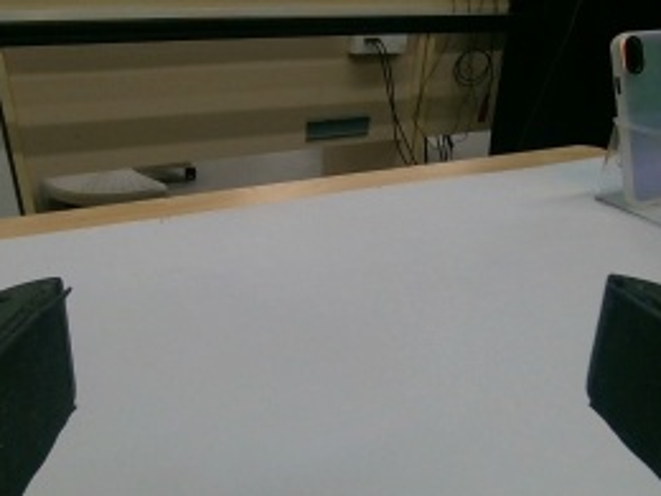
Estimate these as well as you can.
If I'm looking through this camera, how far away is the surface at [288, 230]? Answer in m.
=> About 0.435 m.
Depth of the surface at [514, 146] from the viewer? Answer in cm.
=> It's roughly 166.0 cm from the lens.
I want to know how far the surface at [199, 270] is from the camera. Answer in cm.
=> I'd estimate 36.7 cm.
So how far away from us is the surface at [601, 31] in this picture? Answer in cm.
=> That's 140.4 cm.
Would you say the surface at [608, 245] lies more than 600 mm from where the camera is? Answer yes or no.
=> No.
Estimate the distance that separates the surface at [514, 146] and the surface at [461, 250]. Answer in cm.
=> Approximately 134.3 cm.
